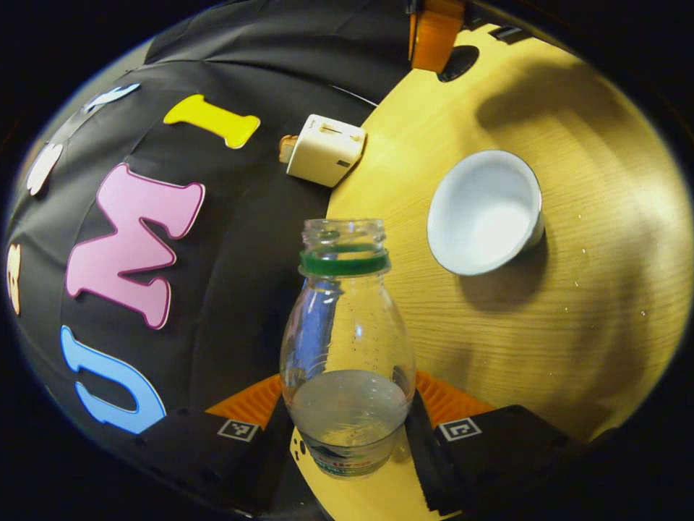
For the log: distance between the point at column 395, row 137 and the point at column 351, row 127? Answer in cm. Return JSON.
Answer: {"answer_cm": 20.2}
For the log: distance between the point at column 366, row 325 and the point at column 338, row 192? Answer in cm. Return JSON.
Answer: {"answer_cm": 56.1}
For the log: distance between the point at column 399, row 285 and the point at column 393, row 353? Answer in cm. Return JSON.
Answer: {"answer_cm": 16.5}
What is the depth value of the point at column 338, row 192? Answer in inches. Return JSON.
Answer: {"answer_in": 23.2}
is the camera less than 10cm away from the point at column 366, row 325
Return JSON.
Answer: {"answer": true}
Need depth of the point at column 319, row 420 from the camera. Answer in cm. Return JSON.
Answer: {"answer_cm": 7.6}
